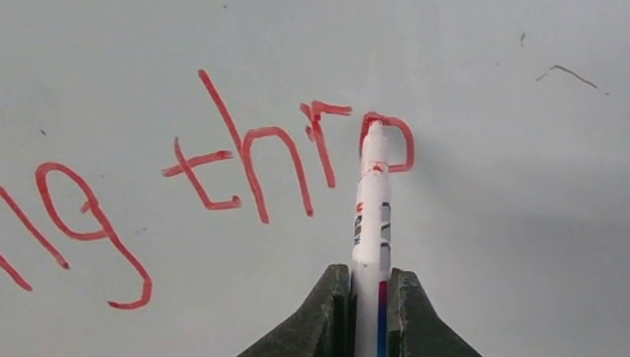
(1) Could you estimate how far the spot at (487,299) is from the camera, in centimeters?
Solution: Estimated at 23.9 centimeters.
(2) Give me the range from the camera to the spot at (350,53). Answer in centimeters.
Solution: About 17.9 centimeters.
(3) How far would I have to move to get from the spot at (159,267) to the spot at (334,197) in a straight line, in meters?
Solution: Looks like 0.071 meters.
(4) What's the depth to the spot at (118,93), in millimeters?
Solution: Its depth is about 185 millimeters.
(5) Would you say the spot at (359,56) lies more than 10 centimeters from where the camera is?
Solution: yes
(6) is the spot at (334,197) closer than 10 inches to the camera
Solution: yes
